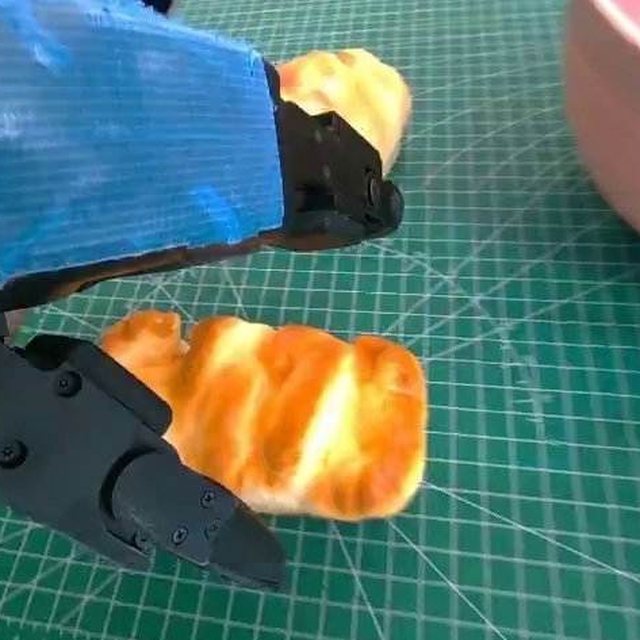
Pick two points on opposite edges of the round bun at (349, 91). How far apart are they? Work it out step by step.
Actual span ≈ 5.5 cm
Opposite edges: (301, 55), (403, 131)
Span in pixels = √((403 - 301)² + (131 - 55)²) = 127 px
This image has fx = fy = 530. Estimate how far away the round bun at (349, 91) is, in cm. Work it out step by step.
Distance = focal length · actual span / span in pixels = 530 · 5.5 / 127 = 23.0 cm
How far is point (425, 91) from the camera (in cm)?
28.5
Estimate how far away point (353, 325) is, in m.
0.211
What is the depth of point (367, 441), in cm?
14.4
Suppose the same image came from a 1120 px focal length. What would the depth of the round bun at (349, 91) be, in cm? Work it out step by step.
Distance = focal length · actual span / span in pixels = 1120 · 5.5 / 127 = 48.5 cm
